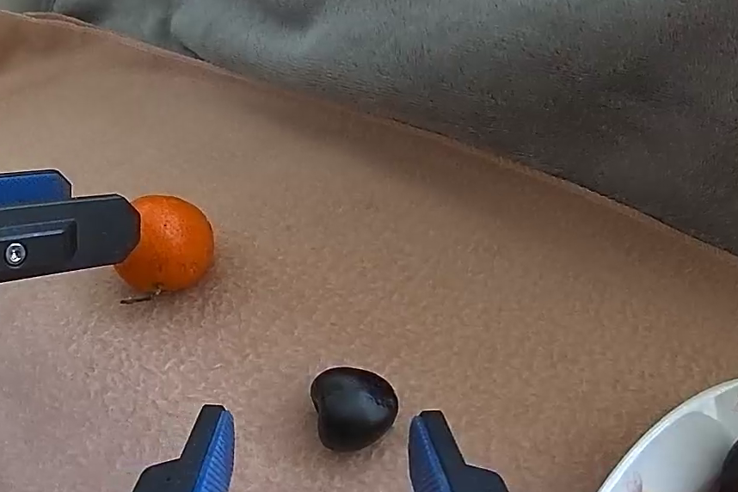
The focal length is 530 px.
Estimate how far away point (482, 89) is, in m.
0.177
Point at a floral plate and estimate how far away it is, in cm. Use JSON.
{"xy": [666, 452], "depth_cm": 11.3}
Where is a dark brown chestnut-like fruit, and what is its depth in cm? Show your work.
Location: (353, 408)
Edges: (347, 366), (365, 448)
Apparent span = √((365 - 347)² + (448 - 366)²) = 84 px
True span ≈ 2.3 cm
Distance = focal length · true span / apparent span = 530 · 2.3 / 84 = 14.5 cm
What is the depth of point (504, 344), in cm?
16.7
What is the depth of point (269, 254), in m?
0.197
